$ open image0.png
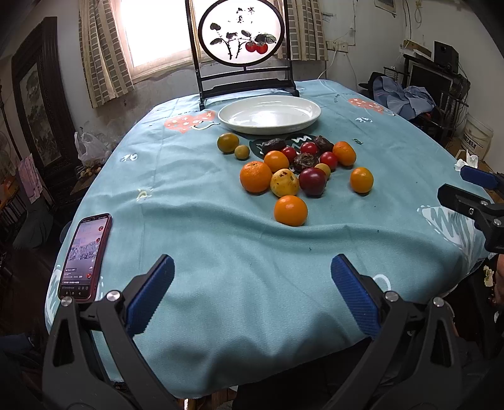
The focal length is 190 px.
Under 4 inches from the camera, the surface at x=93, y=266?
no
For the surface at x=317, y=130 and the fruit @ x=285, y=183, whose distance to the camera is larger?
surface at x=317, y=130
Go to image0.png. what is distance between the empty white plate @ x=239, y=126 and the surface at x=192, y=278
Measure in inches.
11.8
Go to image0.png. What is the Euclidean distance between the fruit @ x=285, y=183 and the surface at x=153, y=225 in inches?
7.5
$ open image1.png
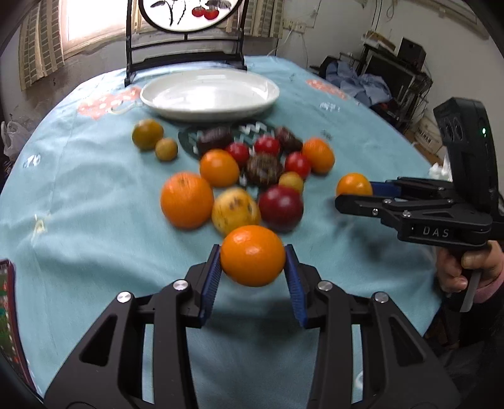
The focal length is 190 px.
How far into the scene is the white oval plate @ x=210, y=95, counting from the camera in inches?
13.1
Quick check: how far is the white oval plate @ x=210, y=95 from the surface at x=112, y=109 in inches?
7.9
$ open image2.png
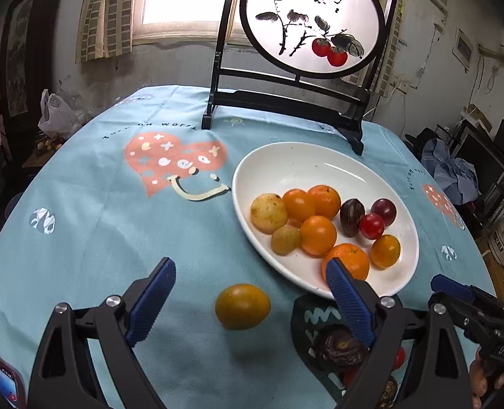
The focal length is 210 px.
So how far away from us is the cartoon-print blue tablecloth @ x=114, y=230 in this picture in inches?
7.0
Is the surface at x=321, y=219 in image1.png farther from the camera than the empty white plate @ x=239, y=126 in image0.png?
no
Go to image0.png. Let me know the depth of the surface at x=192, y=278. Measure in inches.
7.3
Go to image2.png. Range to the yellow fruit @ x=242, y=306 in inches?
5.2
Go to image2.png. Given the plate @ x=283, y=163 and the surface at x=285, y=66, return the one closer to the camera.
plate @ x=283, y=163
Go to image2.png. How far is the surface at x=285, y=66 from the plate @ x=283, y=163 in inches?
9.3
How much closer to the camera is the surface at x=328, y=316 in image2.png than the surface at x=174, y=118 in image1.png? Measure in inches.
3.1
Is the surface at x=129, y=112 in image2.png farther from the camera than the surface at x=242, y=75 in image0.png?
no
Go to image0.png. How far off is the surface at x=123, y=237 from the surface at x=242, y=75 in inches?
49.9
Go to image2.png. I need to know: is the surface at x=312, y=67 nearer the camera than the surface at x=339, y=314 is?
no
